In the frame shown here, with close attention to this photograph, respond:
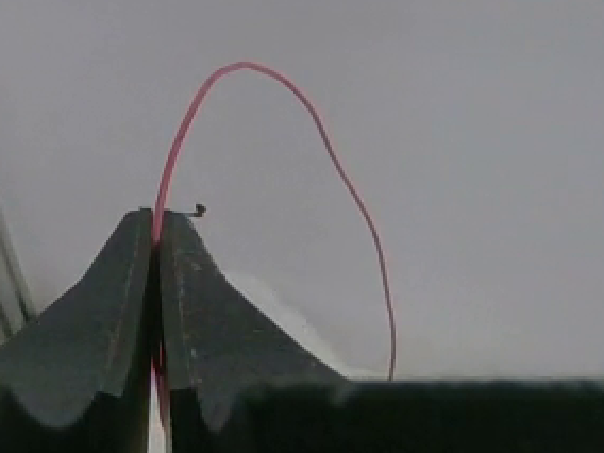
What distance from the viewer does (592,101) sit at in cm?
47.2

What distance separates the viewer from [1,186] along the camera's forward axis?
0.608 metres

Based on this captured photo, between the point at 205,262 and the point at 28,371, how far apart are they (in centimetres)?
4.3

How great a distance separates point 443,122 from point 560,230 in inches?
4.64

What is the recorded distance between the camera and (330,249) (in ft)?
2.004

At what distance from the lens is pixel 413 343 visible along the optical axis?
69.1cm

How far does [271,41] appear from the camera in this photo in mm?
466

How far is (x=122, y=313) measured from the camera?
0.311 ft

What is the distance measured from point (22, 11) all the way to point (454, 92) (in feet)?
0.833

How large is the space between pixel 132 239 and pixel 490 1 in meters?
0.346

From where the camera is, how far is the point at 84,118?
21.08 inches

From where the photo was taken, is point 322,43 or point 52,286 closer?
point 322,43

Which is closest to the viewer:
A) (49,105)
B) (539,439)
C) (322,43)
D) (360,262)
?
(539,439)

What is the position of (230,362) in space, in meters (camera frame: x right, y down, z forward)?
(-0.007, 0.013, 0.083)

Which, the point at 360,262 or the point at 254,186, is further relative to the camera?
the point at 360,262

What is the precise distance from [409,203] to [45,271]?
0.323 metres

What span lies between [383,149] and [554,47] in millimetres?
119

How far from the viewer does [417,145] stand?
0.516 metres

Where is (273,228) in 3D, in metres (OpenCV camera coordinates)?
(-0.024, 0.003, 0.601)

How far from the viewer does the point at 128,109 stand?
20.59 inches

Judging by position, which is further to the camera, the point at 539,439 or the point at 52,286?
the point at 52,286

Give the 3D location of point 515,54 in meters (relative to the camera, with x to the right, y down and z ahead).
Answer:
(0.109, -0.089, 0.453)

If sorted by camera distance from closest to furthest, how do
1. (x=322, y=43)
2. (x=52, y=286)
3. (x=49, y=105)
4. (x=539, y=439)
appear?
(x=539, y=439)
(x=322, y=43)
(x=49, y=105)
(x=52, y=286)
